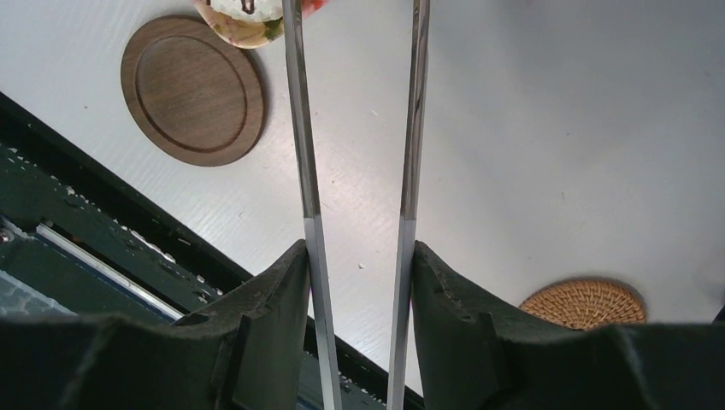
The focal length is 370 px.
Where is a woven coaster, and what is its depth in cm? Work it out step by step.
Pixel: (582, 305)
Endpoints: (521, 304), (642, 304)
Apparent size = 642 - 521 = 121 px
True size: about 8.5 cm
Distance = focal length * true size / apparent size = 370 * 8.5 / 121 = 26.0 cm
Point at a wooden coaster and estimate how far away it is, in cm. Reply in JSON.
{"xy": [190, 80], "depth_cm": 21.7}
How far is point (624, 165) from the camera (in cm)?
22.5
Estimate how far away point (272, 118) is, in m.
0.230
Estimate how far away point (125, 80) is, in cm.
22.0
